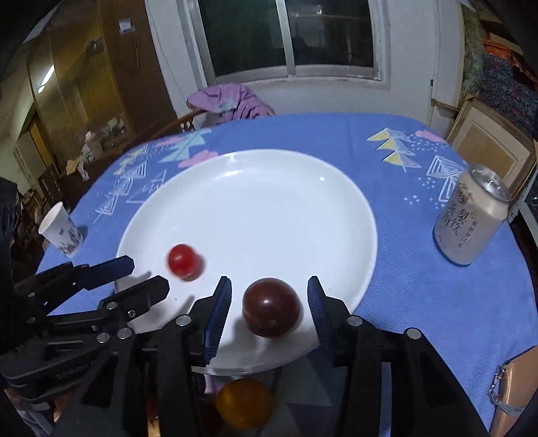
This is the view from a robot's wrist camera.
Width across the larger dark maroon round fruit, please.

~38 mm

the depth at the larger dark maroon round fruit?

~118 mm

